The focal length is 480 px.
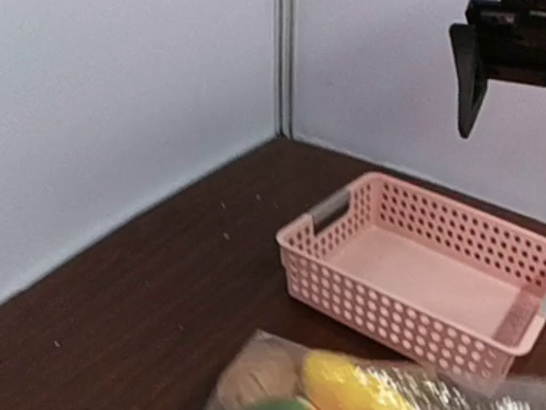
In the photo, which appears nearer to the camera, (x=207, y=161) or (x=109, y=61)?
(x=109, y=61)

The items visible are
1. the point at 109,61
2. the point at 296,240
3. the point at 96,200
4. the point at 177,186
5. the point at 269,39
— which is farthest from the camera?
the point at 269,39

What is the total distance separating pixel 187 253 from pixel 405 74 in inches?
19.23

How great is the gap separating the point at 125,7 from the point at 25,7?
0.524ft

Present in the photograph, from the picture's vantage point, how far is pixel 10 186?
591 millimetres

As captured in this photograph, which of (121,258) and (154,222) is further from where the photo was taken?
(154,222)

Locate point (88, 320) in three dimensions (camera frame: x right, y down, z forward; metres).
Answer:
(-0.229, 0.133, 0.553)

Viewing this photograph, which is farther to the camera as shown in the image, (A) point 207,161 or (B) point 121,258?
(A) point 207,161

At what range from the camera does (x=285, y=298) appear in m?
0.572

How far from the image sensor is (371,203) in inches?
26.06

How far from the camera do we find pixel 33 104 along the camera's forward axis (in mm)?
588

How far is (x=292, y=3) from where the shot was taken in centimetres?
90.4

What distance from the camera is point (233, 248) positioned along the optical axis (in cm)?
66.3

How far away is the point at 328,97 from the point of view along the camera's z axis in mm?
947

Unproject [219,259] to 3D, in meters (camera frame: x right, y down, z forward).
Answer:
(-0.073, 0.072, 0.645)

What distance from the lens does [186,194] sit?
0.800 m

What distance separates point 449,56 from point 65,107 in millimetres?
603

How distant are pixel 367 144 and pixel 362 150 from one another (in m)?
0.017

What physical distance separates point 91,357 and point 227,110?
21.01 inches

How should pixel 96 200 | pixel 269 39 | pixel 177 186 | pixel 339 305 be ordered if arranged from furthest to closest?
pixel 269 39 → pixel 177 186 → pixel 96 200 → pixel 339 305

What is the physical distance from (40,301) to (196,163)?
384mm

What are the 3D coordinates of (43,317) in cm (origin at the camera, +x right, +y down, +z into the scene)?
(-29.6, 13.2, 56.1)

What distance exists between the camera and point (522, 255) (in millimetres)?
539
